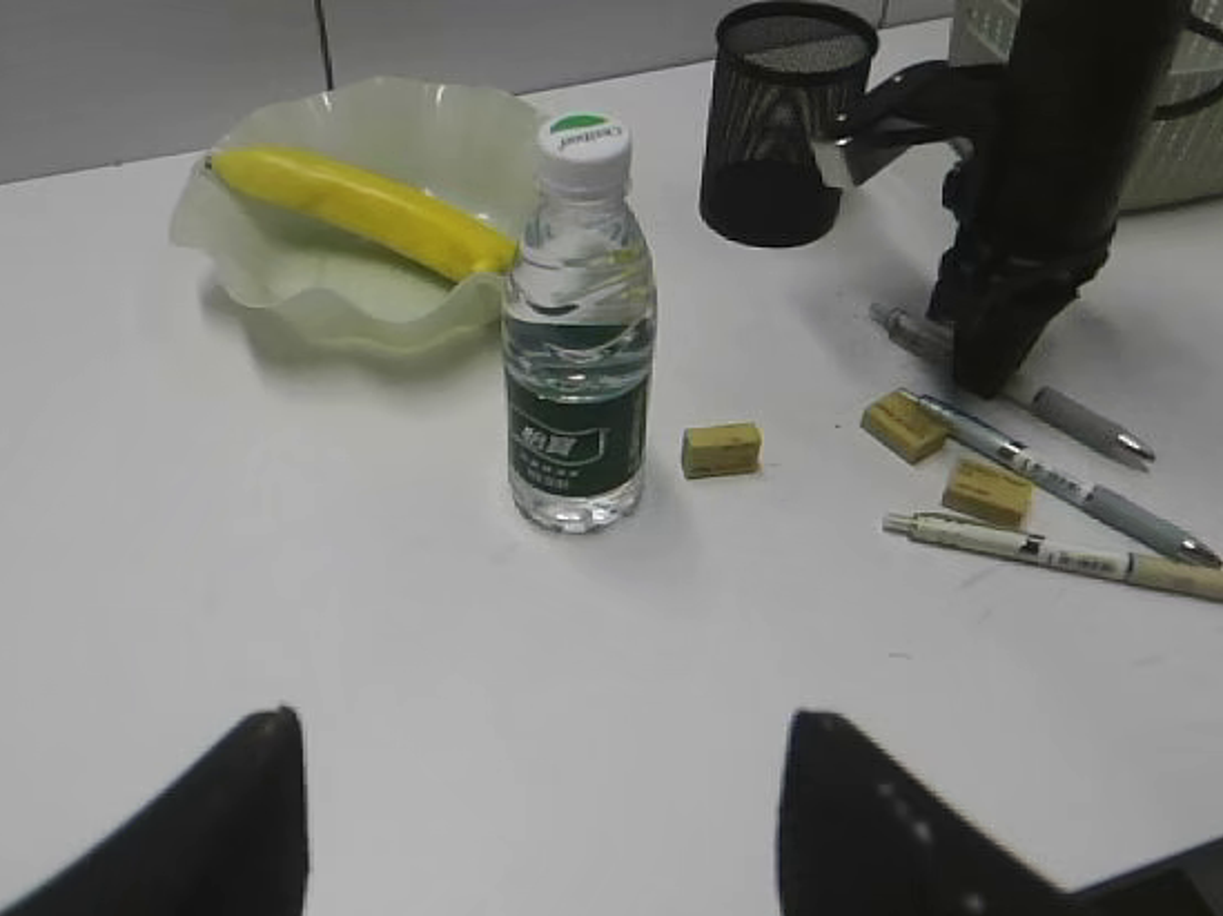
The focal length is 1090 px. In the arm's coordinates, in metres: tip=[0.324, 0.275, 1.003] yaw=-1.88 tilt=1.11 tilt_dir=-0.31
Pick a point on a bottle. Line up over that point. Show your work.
Bottle: pixel (578, 335)
Going straight down, the gripper lands: below the picture
Gap right in the picture ≈ 0.016 m
Gap up in the picture ≈ 0.251 m
Picture right, in the arm's axes = (cos(yaw), sin(yaw)) = (cos(-1.88), sin(-1.88)) = (-0.304, -0.953)
Picture up, in the arm's axes = (-sin(yaw), cos(yaw)) = (0.953, -0.304)
Move = gap right × picture right + gap up × picture up = 0.016 × (-0.304, -0.953) + 0.251 × (0.953, -0.304) = (0.234, -0.092) m
New position = tip + move = (0.324, 0.275) + (0.234, -0.092) = (0.558, 0.183) m
Length of the move = √(0.234² + (-0.092)²) = 0.251 m
Lined up before moving (within 0.02 m)? 0.251 ≥ 0.02, so no
